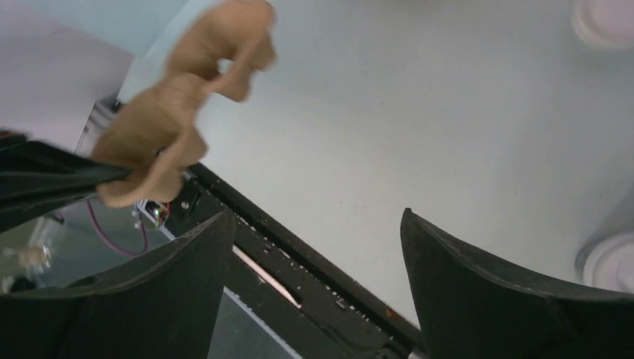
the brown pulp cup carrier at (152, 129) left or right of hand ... left
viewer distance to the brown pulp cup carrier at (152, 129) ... 29.4 cm
